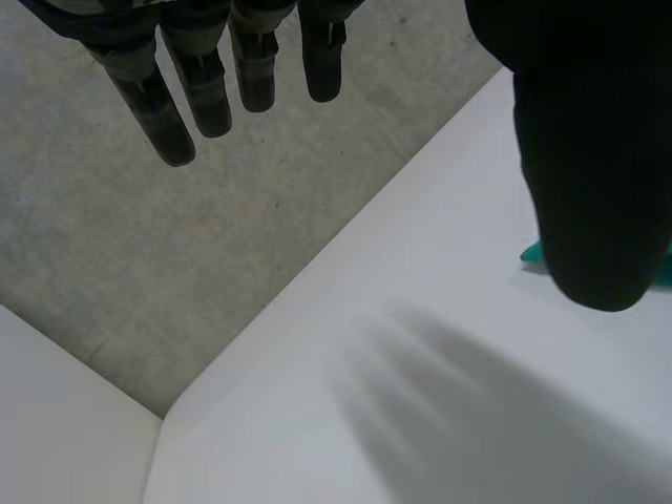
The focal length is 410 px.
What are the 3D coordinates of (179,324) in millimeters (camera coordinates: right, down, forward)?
(-238, 105, 620)

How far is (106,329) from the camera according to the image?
1.946 ft

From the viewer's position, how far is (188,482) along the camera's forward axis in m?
0.393

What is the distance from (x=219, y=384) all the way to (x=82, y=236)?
281 millimetres

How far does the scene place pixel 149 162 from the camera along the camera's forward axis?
575 mm

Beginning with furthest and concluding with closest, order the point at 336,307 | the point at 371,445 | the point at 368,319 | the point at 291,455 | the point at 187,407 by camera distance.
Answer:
the point at 187,407 > the point at 336,307 > the point at 368,319 > the point at 291,455 > the point at 371,445

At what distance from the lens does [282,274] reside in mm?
650

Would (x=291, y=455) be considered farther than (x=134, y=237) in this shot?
No

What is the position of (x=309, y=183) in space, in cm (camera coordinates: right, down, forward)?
(-4.3, -11.2, 64.1)

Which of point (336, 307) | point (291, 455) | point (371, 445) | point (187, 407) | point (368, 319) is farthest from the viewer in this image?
point (187, 407)

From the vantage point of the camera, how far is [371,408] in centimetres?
28.2

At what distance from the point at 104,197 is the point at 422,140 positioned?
489 mm

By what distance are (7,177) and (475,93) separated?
702mm

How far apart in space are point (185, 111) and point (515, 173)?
44.2cm

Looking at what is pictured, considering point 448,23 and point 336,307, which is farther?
point 448,23

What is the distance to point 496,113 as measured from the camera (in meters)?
0.547

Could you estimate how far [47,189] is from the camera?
546mm

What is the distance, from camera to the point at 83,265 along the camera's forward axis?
57.2cm

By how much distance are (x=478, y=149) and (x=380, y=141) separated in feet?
0.653

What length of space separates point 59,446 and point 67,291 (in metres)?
0.232

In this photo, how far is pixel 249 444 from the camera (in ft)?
1.184

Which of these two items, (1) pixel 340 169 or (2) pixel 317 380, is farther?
(1) pixel 340 169

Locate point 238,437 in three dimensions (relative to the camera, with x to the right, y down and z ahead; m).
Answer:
(-0.092, 0.171, 0.386)
